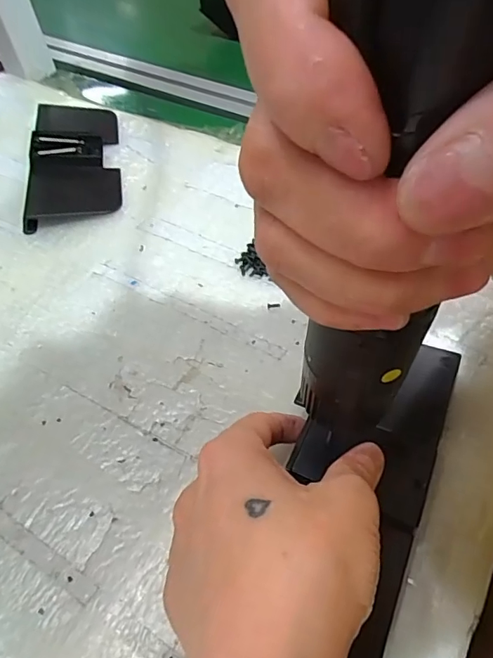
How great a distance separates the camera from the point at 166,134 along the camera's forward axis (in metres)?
0.44

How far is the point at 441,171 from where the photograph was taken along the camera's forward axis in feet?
0.25

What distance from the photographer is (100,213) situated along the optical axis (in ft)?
1.24

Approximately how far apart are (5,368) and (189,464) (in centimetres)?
13.3

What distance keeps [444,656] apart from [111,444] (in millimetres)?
180

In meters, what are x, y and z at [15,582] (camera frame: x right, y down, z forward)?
(-0.106, 0.116, 0.225)

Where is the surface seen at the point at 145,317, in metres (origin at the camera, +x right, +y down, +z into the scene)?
(-0.065, -0.007, 0.317)

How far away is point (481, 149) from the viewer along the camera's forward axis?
0.239ft

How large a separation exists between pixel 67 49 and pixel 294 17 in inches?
23.43

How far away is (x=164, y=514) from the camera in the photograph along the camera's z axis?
9.42 inches

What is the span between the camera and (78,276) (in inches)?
13.48

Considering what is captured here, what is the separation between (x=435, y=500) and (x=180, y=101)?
430 mm

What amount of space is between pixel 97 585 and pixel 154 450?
2.62 inches

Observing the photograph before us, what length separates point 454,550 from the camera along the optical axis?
0.734 feet

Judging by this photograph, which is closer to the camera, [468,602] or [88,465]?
[468,602]

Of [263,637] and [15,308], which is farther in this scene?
[15,308]

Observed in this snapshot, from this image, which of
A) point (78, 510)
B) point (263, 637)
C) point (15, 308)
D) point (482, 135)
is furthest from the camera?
point (15, 308)

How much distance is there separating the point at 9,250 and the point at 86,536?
0.23 m

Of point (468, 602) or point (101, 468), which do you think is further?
point (101, 468)

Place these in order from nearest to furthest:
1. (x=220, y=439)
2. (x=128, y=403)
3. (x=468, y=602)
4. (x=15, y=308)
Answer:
(x=220, y=439) → (x=468, y=602) → (x=128, y=403) → (x=15, y=308)

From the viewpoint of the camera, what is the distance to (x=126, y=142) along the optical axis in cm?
43.6

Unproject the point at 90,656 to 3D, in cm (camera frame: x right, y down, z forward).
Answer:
(-6.5, 13.7, 20.6)

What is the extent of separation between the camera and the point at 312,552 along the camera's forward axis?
139mm
